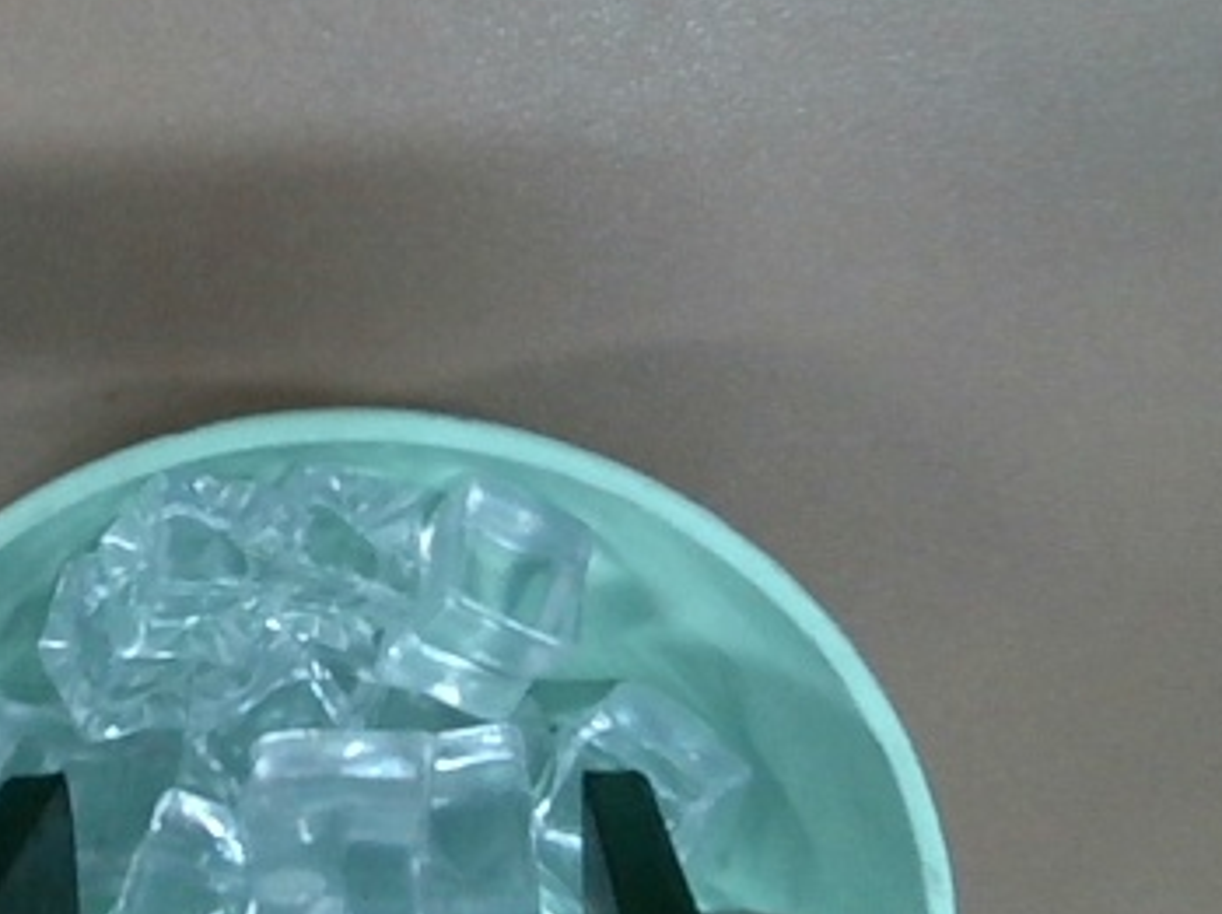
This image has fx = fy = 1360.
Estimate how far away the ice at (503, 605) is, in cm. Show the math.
Physical span ≈ 2.2 cm
Endpoints: (426, 576), (577, 634)
Apparent span = √((577 − 426)² + (634 − 576)²) = 162 px
Distance = focal length × physical span / apparent span = 1360 × 2.2 / 162 = 18.5 cm
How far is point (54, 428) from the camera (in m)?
0.192
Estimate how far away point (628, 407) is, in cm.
19.3
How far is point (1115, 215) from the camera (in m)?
0.189
